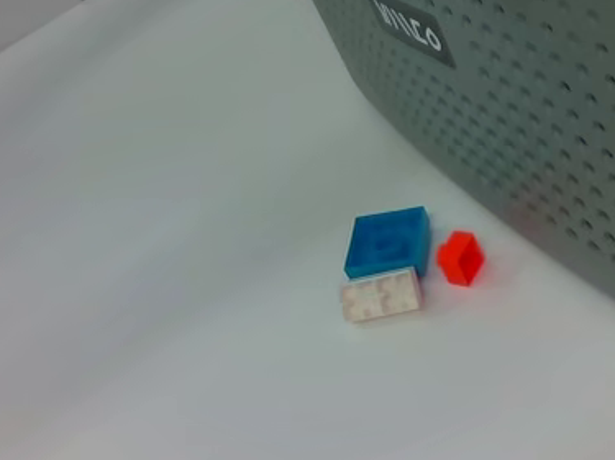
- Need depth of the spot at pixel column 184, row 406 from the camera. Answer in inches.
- 16.2 in
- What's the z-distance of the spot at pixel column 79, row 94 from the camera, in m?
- 0.642 m
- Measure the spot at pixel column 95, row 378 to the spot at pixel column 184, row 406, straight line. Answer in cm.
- 5.5 cm
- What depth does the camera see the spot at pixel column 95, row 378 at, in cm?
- 44.4 cm
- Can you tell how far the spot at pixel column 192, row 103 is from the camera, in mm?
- 576 mm
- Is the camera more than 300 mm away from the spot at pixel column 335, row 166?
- yep
